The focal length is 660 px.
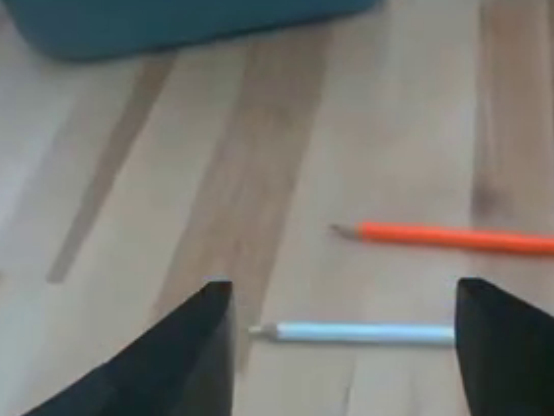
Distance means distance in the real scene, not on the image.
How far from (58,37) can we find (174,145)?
97mm

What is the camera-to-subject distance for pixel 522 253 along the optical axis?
1.019ft

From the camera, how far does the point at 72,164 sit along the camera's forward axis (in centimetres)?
34.6

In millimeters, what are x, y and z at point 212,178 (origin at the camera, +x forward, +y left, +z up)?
(340, 33, 15)

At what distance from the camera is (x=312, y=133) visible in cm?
36.0

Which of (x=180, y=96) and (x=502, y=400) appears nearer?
(x=502, y=400)

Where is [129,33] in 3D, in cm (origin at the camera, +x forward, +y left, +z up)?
(38.0, 8.5, 10.1)

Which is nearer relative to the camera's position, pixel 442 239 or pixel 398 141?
pixel 442 239

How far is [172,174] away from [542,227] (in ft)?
0.612

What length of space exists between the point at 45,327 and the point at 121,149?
10.6 cm

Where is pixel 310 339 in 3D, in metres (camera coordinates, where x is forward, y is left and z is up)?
(0.283, -0.014, -0.056)

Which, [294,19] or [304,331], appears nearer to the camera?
[304,331]

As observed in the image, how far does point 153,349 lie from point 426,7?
401 millimetres

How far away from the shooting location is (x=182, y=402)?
6.9cm

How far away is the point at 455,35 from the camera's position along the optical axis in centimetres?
41.4

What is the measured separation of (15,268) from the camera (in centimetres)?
30.6

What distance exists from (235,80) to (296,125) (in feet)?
0.168

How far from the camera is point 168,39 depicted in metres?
0.394

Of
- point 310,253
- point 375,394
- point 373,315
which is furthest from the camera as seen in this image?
point 310,253

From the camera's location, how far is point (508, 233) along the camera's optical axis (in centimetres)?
31.8

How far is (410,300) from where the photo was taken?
0.968ft

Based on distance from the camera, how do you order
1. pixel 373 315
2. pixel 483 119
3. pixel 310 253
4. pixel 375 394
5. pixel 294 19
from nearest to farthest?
pixel 375 394
pixel 373 315
pixel 310 253
pixel 483 119
pixel 294 19

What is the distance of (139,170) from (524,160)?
0.202 meters
